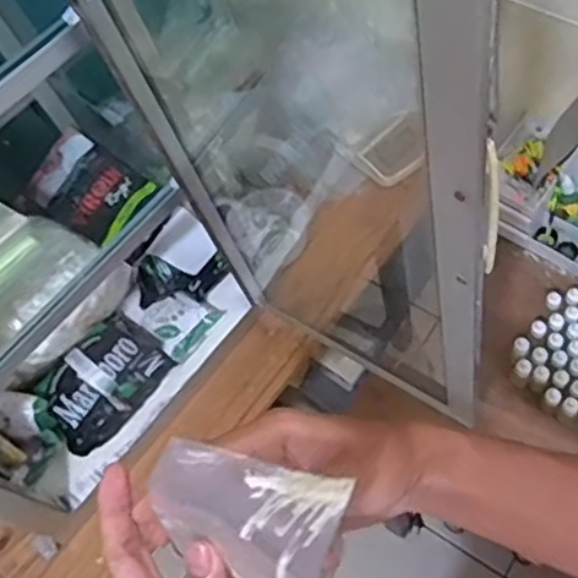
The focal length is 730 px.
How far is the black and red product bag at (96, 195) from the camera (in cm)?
80.6
